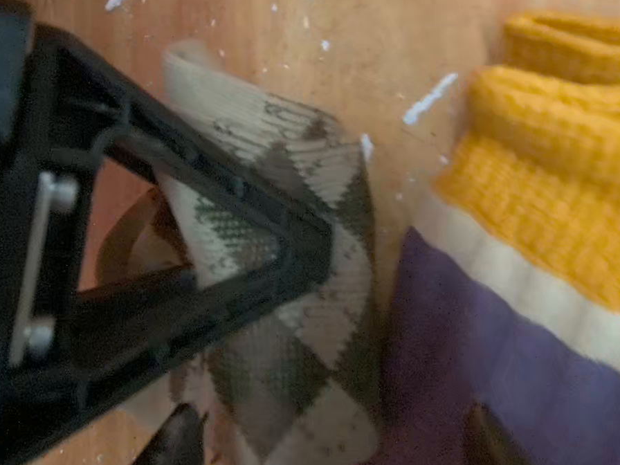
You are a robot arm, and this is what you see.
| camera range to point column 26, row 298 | 8.3 cm |
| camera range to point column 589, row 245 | 10.1 cm |
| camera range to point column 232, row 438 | 12.7 cm |
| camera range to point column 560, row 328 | 10.7 cm |
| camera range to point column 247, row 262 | 11.7 cm |
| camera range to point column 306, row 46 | 15.0 cm |
